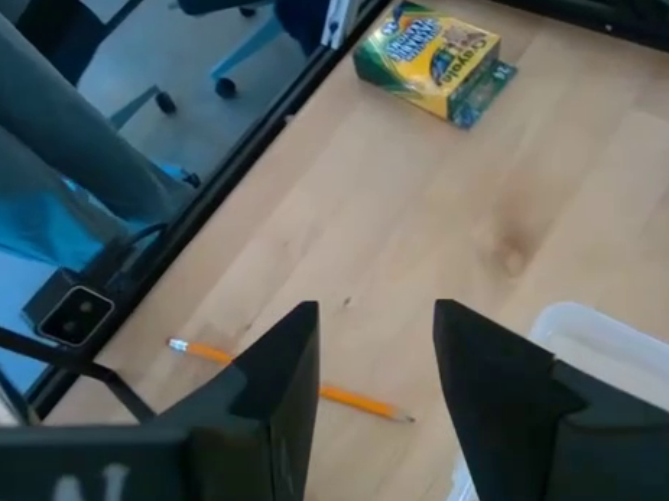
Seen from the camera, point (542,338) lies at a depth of 29 centimeters.
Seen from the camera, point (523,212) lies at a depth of 33 centimeters.
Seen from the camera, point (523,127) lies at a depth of 36 centimeters.
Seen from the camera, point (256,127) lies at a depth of 42 centimeters.
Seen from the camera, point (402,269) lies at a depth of 34 centimeters.
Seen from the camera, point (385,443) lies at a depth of 29 centimeters.
